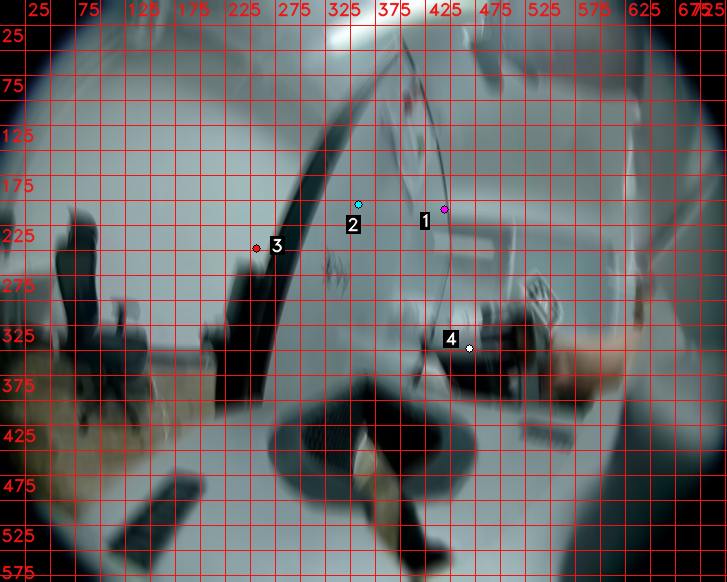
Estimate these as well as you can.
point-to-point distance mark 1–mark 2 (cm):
68.9
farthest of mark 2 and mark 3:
mark 3
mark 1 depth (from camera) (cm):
70.3
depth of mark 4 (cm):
16.5
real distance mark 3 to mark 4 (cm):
207.9
